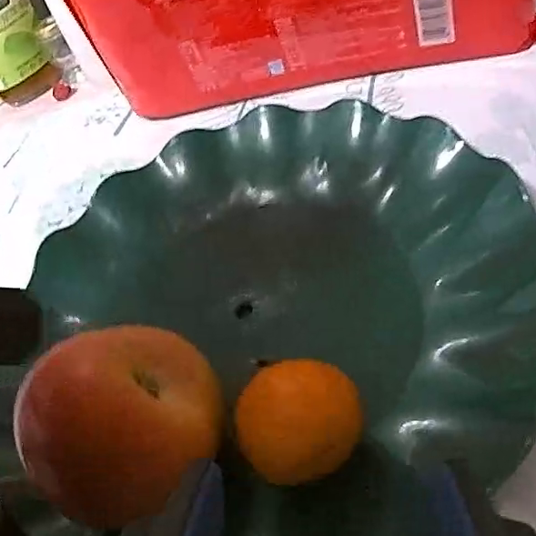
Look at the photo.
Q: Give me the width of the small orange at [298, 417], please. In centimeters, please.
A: 3.7 centimetres.
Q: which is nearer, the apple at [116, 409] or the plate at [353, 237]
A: The apple.
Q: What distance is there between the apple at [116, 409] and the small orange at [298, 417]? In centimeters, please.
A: 5.1 centimetres.
